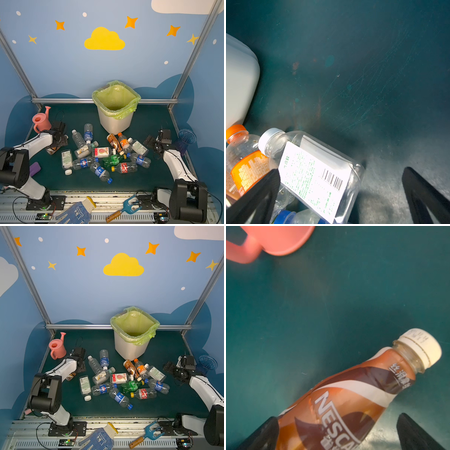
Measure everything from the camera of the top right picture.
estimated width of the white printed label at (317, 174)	9.1 centimetres
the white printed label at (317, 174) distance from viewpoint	15.2 centimetres
